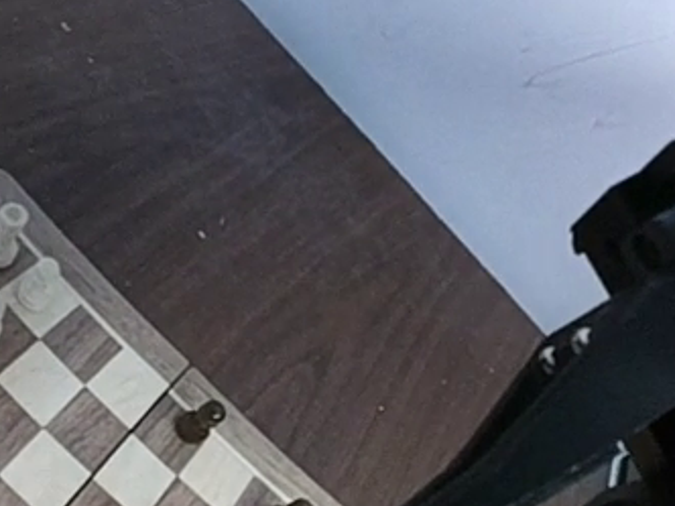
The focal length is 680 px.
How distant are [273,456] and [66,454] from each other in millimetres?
109

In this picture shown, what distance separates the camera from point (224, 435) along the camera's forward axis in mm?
327

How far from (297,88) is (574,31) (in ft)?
0.837

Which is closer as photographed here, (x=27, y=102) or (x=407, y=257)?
(x=27, y=102)

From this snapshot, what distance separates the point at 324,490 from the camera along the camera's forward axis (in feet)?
1.130

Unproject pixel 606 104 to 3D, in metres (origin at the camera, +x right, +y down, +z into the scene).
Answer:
(0.244, -0.138, 0.584)

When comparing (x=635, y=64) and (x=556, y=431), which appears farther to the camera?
(x=635, y=64)

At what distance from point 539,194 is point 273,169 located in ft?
0.908

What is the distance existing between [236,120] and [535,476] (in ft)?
1.484

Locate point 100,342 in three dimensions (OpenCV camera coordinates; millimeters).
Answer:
(-113, 42, 313)

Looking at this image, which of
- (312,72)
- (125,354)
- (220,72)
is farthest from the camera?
(312,72)

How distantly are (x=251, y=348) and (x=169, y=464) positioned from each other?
0.116 metres

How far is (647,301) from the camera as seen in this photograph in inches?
4.07

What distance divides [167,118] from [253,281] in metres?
0.135

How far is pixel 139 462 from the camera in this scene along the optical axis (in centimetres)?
29.1

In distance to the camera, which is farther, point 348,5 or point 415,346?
point 348,5

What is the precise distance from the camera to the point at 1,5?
1.381ft

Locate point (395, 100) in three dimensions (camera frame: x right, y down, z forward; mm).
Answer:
(56, -152, 673)

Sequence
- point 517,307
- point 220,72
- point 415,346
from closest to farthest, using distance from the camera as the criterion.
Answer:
point 415,346 < point 220,72 < point 517,307

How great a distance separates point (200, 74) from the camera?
1.719 feet

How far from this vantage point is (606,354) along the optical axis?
0.104 metres

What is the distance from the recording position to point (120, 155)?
424 mm

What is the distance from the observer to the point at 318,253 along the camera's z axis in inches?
19.55
